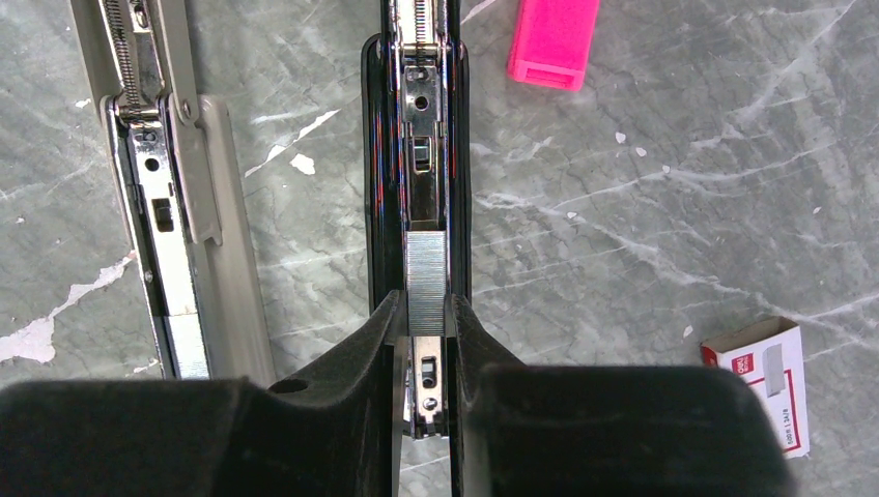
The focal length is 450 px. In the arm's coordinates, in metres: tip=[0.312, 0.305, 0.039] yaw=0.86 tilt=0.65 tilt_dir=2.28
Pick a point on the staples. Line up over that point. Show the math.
Staples: pixel (426, 282)
Spot straight below the gripper: (430, 302)
Gap right in the picture ≈ -0.001 m
Gap up in the picture ≈ 0.007 m
Picture right, in the arm's axes = (cos(yaw), sin(yaw)) = (cos(0.86), sin(0.86)) = (0.652, 0.758)
Picture up, in the arm's axes = (-sin(yaw), cos(yaw)) = (-0.758, 0.652)
Move = gap right × picture right + gap up × picture up = -0.001 × (0.652, 0.758) + 0.007 × (-0.758, 0.652) = (-0.006, 0.004) m
New position = tip + move = (0.312, 0.305) + (-0.006, 0.004) = (0.306, 0.309) m
Distance to move = √((-0.006)² + 0.004²) = 0.007 m
Lined up already (within 0.02 m)? 0.007 < 0.02, so yes
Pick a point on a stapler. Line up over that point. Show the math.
Stapler: pixel (419, 155)
Spot straight below the gripper: (430, 302)
Gap right in the picture ≈ -0.004 m
Gap up in the picture ≈ 0.047 m
Picture right, in the arm's axes = (cos(yaw), sin(yaw)) = (cos(0.86), sin(0.86)) = (0.652, 0.758)
Picture up, in the arm's axes = (-sin(yaw), cos(yaw)) = (-0.758, 0.652)
Move = gap right × picture right + gap up × picture up = -0.004 × (0.652, 0.758) + 0.047 × (-0.758, 0.652) = (-0.038, 0.028) m
New position = tip + move = (0.312, 0.305) + (-0.038, 0.028) = (0.274, 0.333) m
Distance to move = √((-0.038)² + 0.028²) = 0.047 m
Lined up already (within 0.02 m)? 0.047 ≥ 0.02, so no
